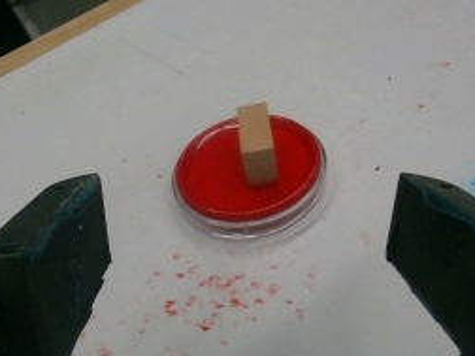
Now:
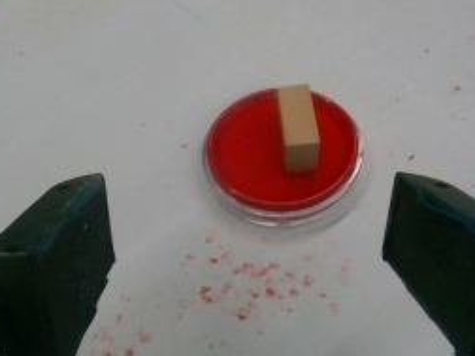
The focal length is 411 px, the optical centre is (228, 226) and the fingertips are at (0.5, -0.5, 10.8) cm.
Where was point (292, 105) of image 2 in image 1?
[249, 120]
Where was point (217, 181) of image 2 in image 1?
[186, 201]
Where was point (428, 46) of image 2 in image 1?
[391, 74]
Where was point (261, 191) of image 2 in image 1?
[226, 205]
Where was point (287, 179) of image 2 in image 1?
[251, 191]
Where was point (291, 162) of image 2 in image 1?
[251, 173]
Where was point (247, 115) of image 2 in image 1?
[213, 140]
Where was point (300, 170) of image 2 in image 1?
[262, 181]
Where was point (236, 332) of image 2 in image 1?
[199, 343]
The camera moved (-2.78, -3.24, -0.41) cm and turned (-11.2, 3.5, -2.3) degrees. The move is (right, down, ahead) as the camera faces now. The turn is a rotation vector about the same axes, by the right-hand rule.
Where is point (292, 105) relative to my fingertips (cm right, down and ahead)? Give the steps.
Same point in image 1: (249, 120)
Lens distortion: small
With the camera's turn undone = (249, 120) rotated by (11.2, -3.5, 2.3) degrees = (231, 29)
Disparity in y = 29 − 105 = -76 px
Pixels from centre = 29 − 226 = -197 px
Depth = (focal length × move down − pixels from centre × move ahead) ÷ disparity = (411 × (-3.24) − (-197) × (-0.41)) ÷ (-76) = (-1331.64 − 80.77) ÷ (-76) = -1412.41 ÷ (-76) = 18.6 cm
Right of the camera = (x − centre x) × depth ÷ focal length = (292 − 228) × 18.6 ÷ 411 = 2.9 cm
Down from the camera = (y − centre y) × depth ÷ focal length = (105 − 226) × 18.6 ÷ 411 = -5.5 cm
From the fingertips = (right, down, depth) − fingertips = (2.9, -5.5, 18.6) − (0.5, -0.5, 10.8) = (2.4, -5.0, 7.8) cm
Would closing now pinch that exact spot? no
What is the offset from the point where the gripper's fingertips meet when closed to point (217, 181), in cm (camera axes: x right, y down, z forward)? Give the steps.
Same point in image 1: (186, 201)
Lens distortion: small
With the camera's turn undone = (186, 201) rotated by (11.2, -3.5, 2.3) degrees = (161, 115)
Disparity in y = 115 − 181 = -66 px
Pixels from centre = 115 − 226 = -111 px
Depth = (focal length × move down − pixels from centre × move ahead) ÷ disparity = (411 × (-3.24) − (-111) × (-0.41)) ÷ (-66) = (-1331.64 − 45.51) ÷ (-66) = -1377.15 ÷ (-66) = 20.9 cm
Right of the camera = (x − centre x) × depth ÷ focal length = (217 − 228) × 20.9 ÷ 411 = -0.6 cm
Down from the camera = (y − centre y) × depth ÷ focal length = (181 − 226) × 20.9 ÷ 411 = -2.3 cm
From the fingertips = (right, down, depth) − fingertips = (-0.6, -2.3, 20.9) − (0.5, -0.5, 10.8) = (-1.1, -1.8, 10.1) cm
Would closing now pinch that exact spot? no
